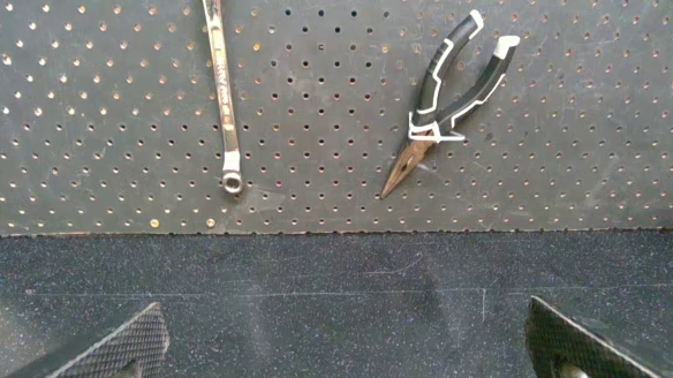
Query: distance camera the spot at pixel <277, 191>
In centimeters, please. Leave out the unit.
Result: 34.3
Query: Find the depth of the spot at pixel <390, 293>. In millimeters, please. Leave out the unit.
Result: 300
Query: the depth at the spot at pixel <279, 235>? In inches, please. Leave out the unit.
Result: 14.1
